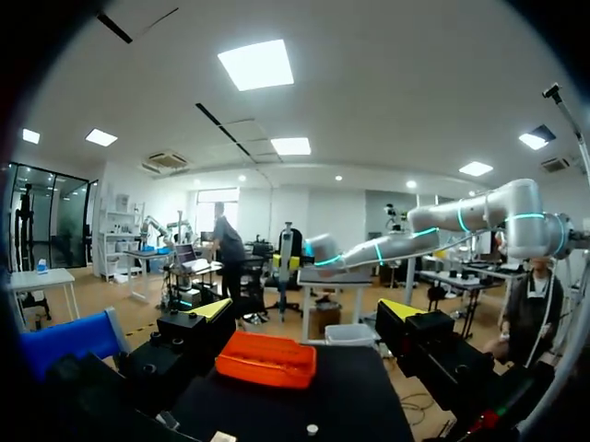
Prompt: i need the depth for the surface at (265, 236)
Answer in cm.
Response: 531.1cm

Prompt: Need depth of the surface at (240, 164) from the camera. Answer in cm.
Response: 383.1cm

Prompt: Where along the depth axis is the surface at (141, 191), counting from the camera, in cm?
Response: 357.8cm

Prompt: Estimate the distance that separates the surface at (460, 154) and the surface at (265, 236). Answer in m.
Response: 5.004m

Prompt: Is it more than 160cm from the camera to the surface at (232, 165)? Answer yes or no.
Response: yes

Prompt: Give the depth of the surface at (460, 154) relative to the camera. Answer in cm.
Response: 240.3cm

